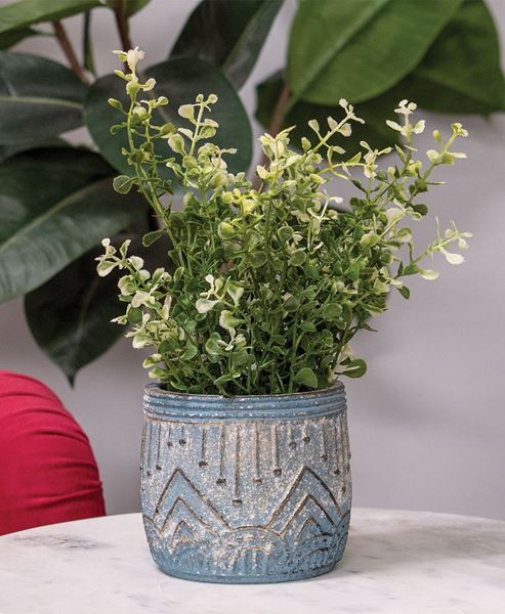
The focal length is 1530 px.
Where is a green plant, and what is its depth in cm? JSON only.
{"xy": [266, 248], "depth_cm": 87.6}
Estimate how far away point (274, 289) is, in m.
0.888
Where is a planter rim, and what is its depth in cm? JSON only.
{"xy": [242, 404], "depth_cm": 87.9}
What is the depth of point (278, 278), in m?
0.909
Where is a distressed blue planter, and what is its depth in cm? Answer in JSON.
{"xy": [246, 485], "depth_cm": 87.8}
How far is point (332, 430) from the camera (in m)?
0.904
